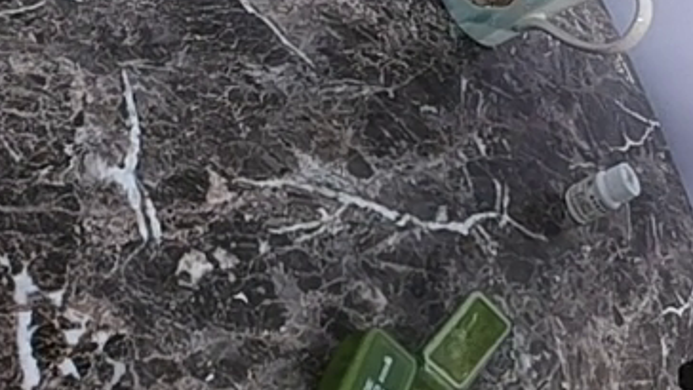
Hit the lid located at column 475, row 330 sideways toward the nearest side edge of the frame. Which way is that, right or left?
Right

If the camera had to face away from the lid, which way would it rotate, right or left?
Left

